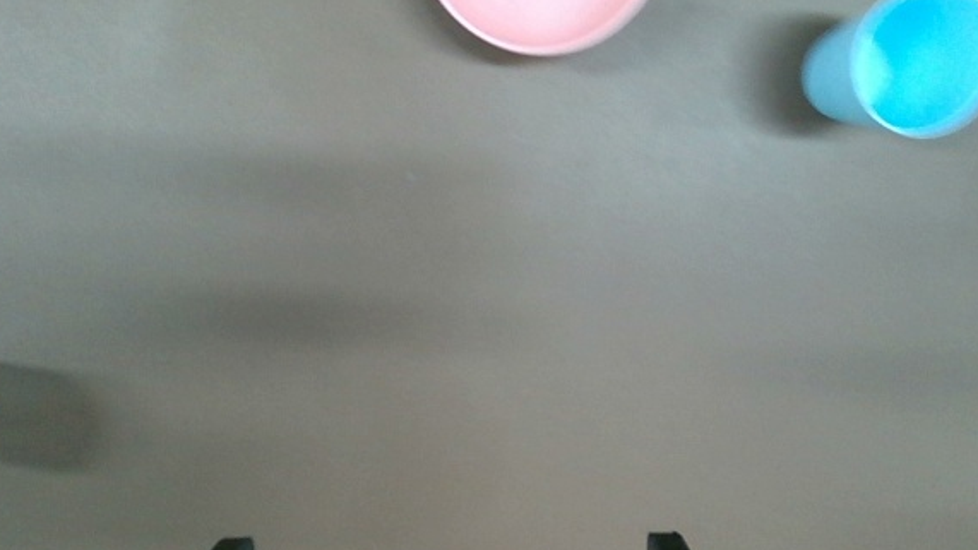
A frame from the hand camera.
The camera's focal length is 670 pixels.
Quick one: lateral offset from the jaws to the cup seen at (912,67) in mm?
Answer: 260 to the right
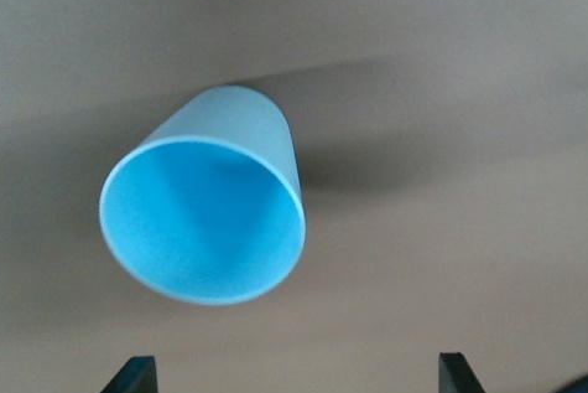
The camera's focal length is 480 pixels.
Quick one: lateral offset from the jaws to the cup in mm?
Answer: 51 to the left
